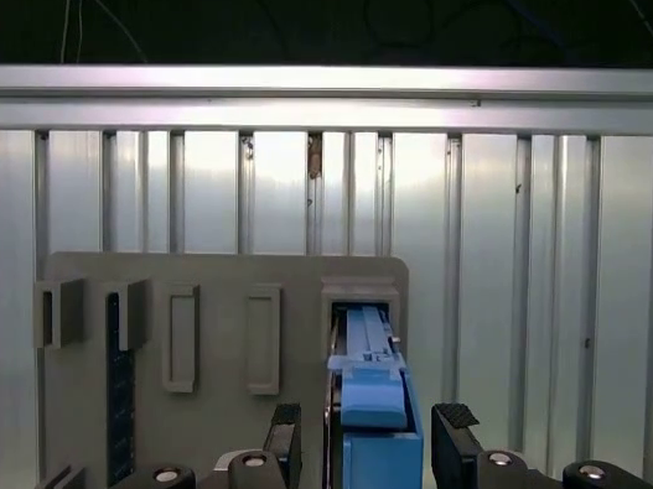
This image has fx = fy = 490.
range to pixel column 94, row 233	289 mm
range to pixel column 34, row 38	1121 mm
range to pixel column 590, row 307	283 mm
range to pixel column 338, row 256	278 mm
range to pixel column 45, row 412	297 mm
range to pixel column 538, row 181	279 mm
